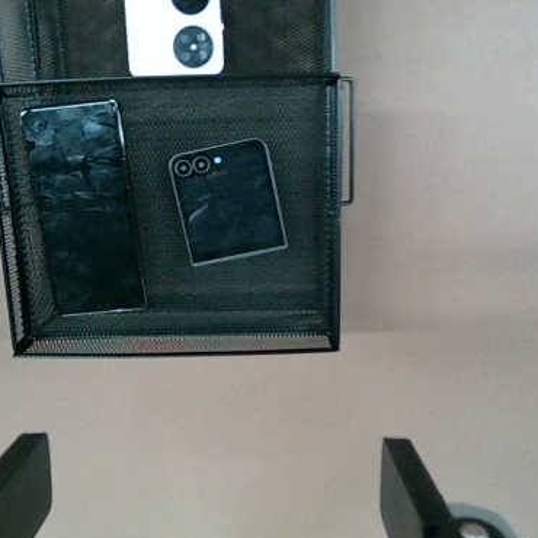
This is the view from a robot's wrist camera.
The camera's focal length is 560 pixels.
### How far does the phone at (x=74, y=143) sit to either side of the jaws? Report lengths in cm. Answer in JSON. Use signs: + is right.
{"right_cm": -12.5}

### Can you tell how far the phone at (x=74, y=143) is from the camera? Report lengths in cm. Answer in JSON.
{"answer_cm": 42.3}

